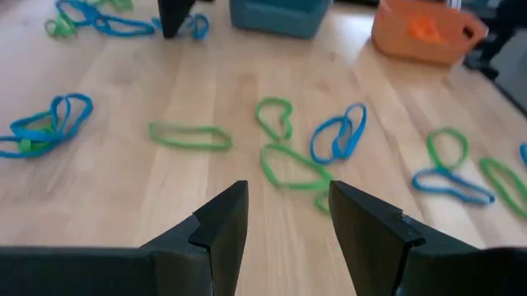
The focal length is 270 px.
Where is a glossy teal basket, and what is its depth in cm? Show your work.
Position in the image: (290, 17)
Endpoints: (230, 19), (322, 19)
Apparent span = 322 - 230 = 92 px
True span ≈ 13.5 cm
Depth = focal length · true span / apparent span = 270 · 13.5 / 92 = 39.6 cm
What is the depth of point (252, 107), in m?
0.294
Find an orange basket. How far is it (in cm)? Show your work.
Position in the image: (423, 31)
Endpoints: (374, 21), (478, 40)
Apparent span = √((478 - 374)² + (40 - 21)²) = 106 px
True span ≈ 15.5 cm
Depth = focal length · true span / apparent span = 270 · 15.5 / 106 = 39.5 cm
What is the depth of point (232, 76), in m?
0.326
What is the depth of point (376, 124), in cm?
30.6
